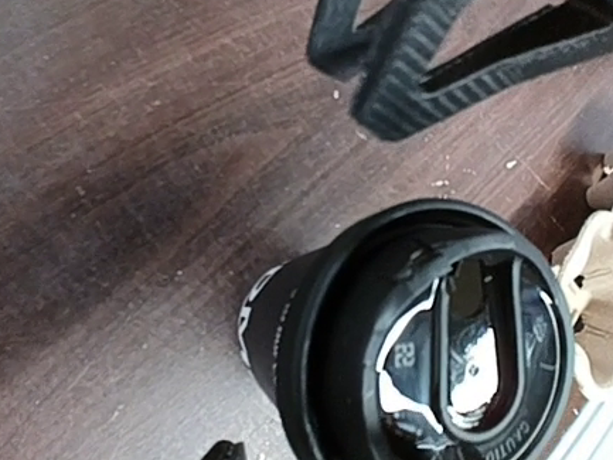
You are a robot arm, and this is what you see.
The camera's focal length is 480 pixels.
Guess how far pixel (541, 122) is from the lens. 29.6cm
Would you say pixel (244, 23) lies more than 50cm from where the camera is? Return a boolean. false
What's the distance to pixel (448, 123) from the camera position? 26.3cm
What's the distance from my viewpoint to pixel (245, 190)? 21.5cm
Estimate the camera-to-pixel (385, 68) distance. 9.0cm
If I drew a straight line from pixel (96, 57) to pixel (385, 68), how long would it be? 15.8cm
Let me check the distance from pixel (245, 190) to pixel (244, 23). 8.5cm
